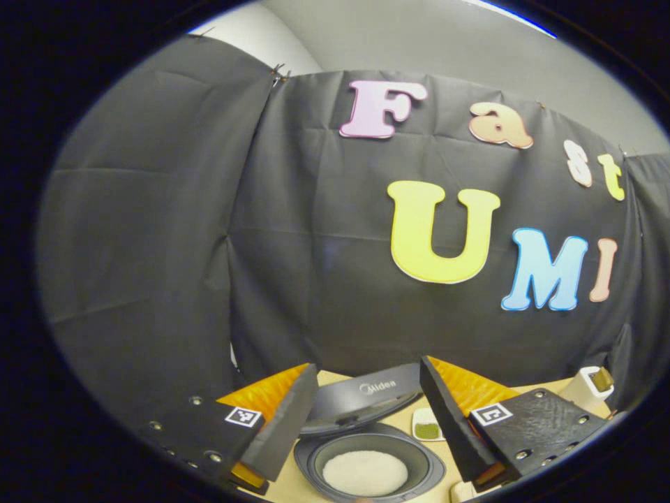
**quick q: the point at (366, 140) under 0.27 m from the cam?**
no

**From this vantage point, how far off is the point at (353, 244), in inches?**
26.3 in

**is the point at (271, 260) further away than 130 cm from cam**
no

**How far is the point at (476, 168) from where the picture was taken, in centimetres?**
54.2 cm

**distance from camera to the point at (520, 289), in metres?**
0.506 m

